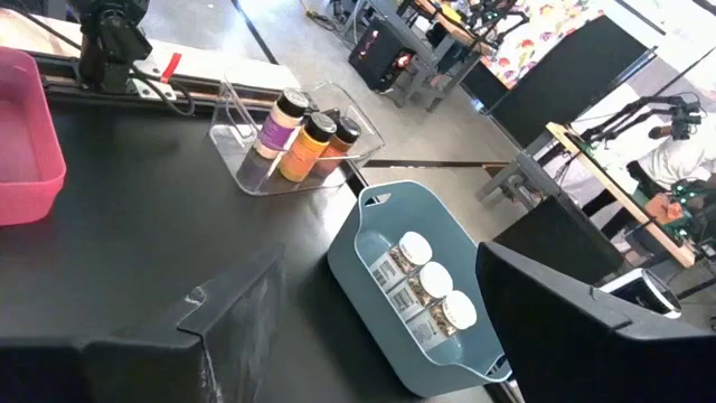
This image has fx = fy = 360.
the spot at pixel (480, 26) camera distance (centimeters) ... 342
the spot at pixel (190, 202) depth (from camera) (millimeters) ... 467
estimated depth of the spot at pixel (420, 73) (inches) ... 136
